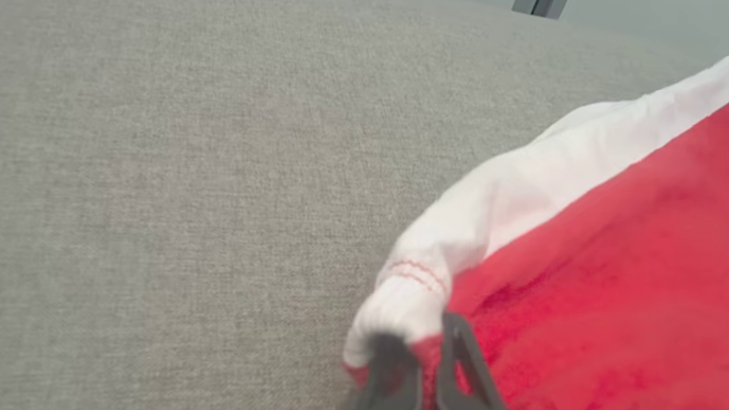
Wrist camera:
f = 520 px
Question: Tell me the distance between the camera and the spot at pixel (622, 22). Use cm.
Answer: 68.4 centimeters

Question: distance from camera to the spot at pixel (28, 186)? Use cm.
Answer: 15.9 centimeters

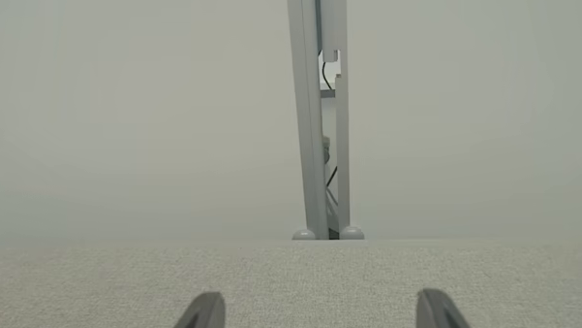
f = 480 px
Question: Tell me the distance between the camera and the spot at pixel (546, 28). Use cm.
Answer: 63.6 centimeters

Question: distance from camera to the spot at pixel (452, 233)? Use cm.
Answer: 74.2 centimeters

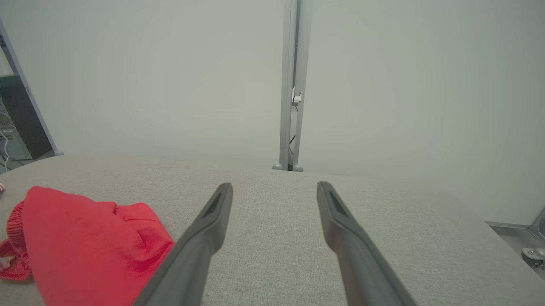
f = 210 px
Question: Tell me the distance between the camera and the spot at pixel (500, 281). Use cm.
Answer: 24.6 centimeters

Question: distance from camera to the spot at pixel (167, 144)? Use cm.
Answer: 81.2 centimeters

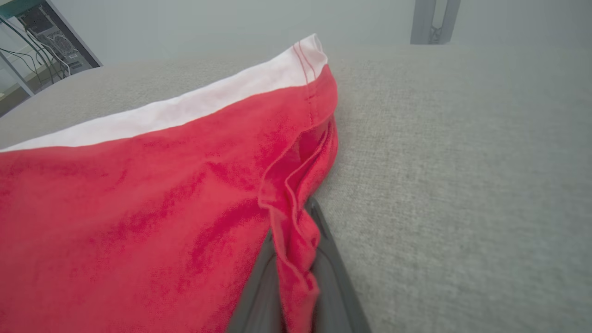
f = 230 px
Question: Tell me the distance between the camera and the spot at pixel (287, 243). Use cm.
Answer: 8.0 centimeters

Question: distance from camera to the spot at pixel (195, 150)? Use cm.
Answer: 12.6 centimeters

